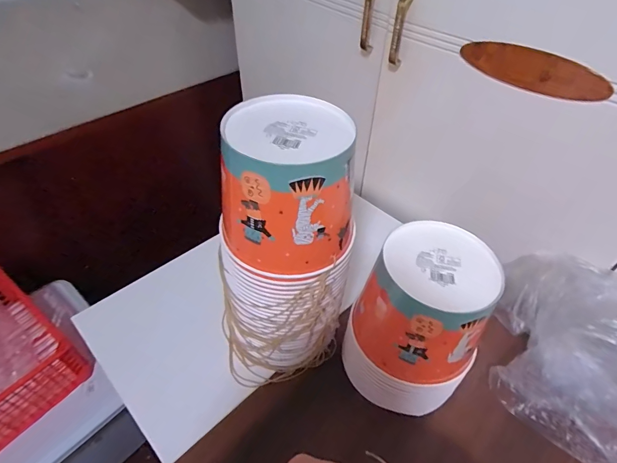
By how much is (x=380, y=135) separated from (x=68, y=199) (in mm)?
829

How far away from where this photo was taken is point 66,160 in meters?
0.920

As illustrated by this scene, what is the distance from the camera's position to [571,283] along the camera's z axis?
52.4 centimetres

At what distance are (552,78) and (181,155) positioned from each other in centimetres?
100.2

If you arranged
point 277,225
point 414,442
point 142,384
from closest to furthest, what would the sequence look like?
point 277,225, point 414,442, point 142,384

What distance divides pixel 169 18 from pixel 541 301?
3.759 ft

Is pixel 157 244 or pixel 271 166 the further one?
pixel 157 244

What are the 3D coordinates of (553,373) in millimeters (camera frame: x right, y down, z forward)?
(320, 185, 478)

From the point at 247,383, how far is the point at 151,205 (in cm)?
85.3

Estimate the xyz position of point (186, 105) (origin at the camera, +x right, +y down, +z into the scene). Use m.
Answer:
(-0.346, -0.358, 1.062)

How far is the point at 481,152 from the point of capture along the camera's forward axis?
833mm

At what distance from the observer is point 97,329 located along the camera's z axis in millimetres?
633

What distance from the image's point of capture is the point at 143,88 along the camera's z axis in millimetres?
1156

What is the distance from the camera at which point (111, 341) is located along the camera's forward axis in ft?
2.178

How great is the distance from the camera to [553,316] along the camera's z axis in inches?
20.50

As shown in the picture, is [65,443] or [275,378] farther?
[65,443]

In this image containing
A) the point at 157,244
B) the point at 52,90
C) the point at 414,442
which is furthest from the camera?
the point at 157,244

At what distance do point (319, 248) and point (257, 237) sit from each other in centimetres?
6.5

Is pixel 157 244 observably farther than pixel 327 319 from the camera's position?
Yes

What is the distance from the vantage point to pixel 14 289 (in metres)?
0.915

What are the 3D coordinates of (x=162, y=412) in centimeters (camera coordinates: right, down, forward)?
(-29.7, 36.9, 75.8)

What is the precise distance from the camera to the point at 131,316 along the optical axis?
26.50 inches

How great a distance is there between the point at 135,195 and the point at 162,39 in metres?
0.466
